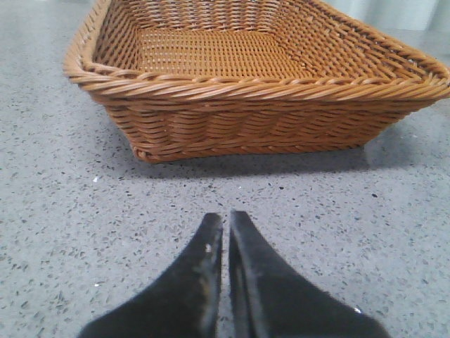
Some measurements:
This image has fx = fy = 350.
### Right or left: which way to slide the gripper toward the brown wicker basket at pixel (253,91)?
Right

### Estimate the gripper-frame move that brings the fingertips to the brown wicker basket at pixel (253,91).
1.6 centimeters to the right / 3.9 centimeters up / 8.2 centimeters forward

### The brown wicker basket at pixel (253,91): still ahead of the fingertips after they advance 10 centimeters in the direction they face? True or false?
False

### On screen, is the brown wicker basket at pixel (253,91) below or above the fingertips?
Above

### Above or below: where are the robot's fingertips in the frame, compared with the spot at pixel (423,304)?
Above

